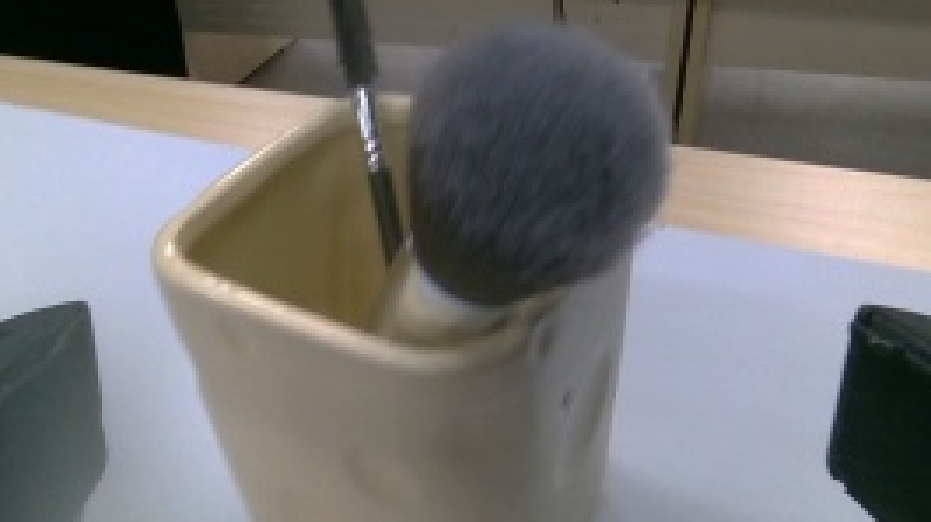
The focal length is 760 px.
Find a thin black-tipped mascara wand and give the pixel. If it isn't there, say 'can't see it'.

[358, 78]

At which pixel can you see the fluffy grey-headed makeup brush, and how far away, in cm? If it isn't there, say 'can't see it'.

[537, 166], 9 centimeters

